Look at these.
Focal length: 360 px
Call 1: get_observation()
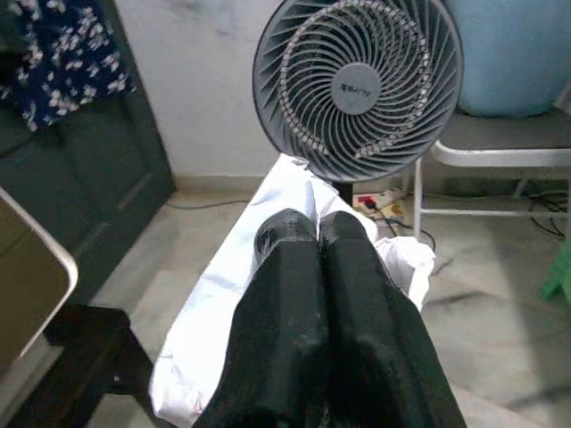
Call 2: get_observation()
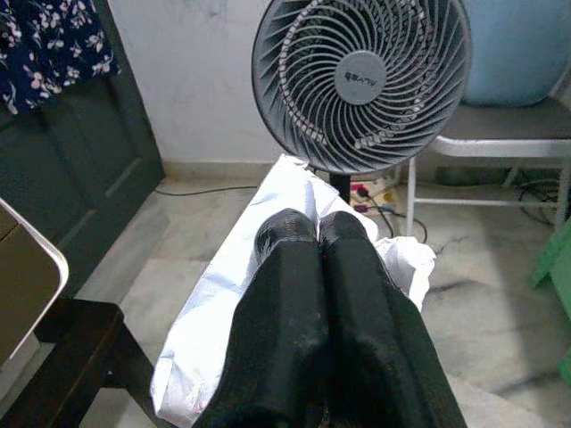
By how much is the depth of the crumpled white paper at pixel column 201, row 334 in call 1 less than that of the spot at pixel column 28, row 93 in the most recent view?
0.759 m.
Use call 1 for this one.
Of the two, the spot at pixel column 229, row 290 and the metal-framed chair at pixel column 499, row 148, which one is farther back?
The metal-framed chair at pixel column 499, row 148.
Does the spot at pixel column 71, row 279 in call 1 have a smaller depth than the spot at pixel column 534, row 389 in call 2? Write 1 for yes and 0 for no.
1
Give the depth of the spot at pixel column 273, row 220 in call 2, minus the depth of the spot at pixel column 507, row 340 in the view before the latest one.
-0.773 m.
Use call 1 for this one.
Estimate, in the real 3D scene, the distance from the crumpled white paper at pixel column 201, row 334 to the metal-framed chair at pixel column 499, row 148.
About 0.922 m.
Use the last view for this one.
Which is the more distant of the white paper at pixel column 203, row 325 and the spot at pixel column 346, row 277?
The white paper at pixel column 203, row 325.
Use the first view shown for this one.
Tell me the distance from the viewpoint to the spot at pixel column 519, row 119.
About 0.949 m.
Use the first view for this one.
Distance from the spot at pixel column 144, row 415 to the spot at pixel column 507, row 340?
About 0.859 m.
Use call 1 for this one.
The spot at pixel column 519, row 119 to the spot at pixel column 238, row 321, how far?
About 1.111 m.
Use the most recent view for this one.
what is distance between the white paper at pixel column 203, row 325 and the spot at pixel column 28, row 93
About 0.999 m.
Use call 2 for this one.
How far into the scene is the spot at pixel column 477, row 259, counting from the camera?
About 1.048 m.
